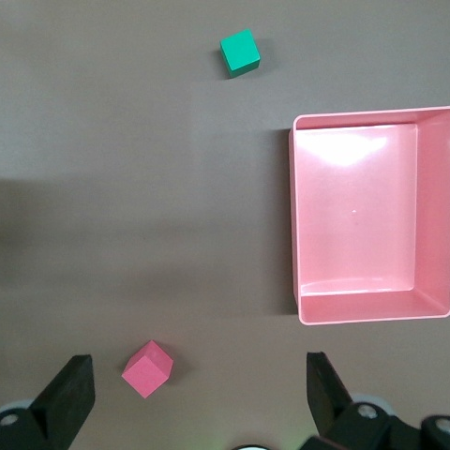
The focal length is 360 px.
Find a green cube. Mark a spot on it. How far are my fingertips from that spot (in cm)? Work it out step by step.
Where the fingertips would meet: at (200, 358), depth ~ 16.4 cm
Green cube: at (237, 47), depth ~ 55.6 cm
Forward = object depth - fingertip depth = 55.6 - 16.4 = 39.2 cm
Right of the fingertips ~ 3.1 cm
Down from the fingertips ~ -33.6 cm
Straight-line distance = sqrt(forward**2 + right**2 + down**2) = sqrt(39.2**2 + 3.1**2 + (-33.6)**2) = 51.7 cm
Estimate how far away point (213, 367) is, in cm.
69.3
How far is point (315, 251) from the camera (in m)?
0.653
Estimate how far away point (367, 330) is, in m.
0.675
